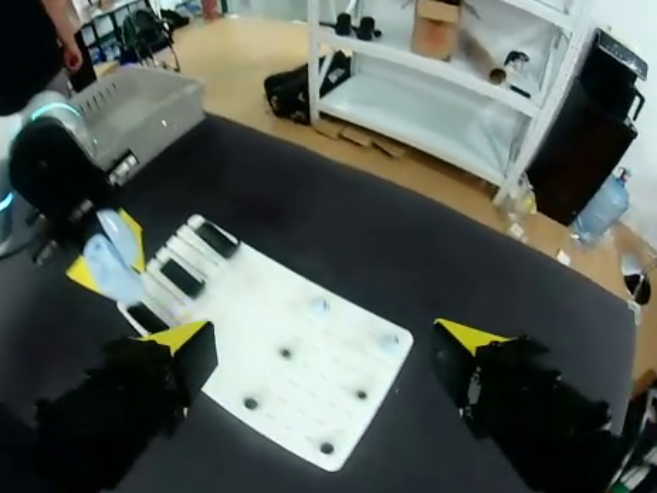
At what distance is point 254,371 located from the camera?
0.864 ft

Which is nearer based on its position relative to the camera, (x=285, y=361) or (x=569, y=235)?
(x=285, y=361)

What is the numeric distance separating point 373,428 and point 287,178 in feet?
1.06

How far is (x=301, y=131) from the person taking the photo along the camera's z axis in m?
1.62

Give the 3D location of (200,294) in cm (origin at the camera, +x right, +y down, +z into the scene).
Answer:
(-13.7, 5.4, 30.2)

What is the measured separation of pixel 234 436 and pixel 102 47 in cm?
371.1

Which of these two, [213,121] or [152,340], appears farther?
[213,121]

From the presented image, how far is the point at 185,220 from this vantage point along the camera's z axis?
35.8cm

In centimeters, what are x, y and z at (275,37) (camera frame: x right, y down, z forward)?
(-55.5, -212.8, 251.0)

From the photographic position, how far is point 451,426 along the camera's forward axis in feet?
0.78

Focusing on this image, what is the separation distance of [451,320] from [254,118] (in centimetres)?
174.6

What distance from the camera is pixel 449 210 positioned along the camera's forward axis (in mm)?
378

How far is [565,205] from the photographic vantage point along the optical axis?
1197 mm

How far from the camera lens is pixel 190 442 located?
22.2 centimetres

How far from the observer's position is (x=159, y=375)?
65 millimetres

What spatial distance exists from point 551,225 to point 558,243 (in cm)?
11.5

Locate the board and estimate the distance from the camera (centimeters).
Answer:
[301, 365], 26.9 centimeters

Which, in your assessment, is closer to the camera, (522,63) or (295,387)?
(295,387)
